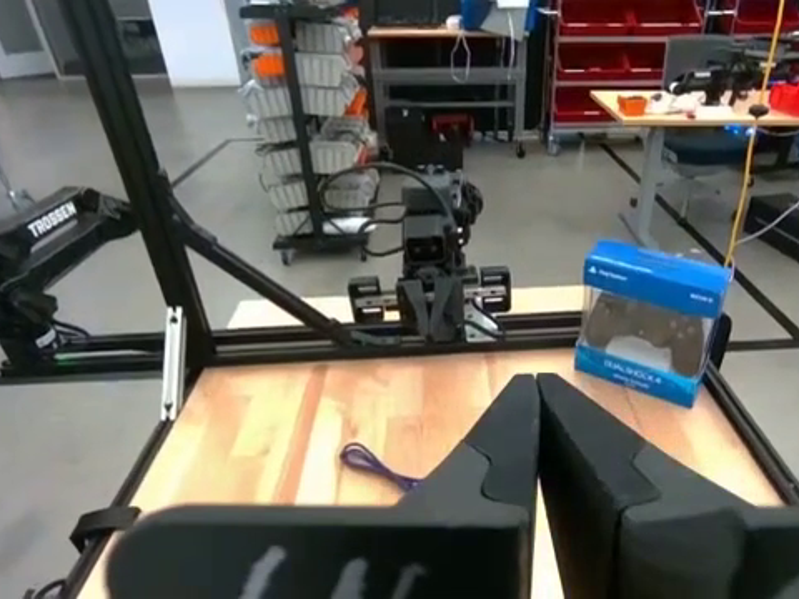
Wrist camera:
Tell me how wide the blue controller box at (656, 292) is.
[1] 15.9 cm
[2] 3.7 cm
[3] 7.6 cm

1

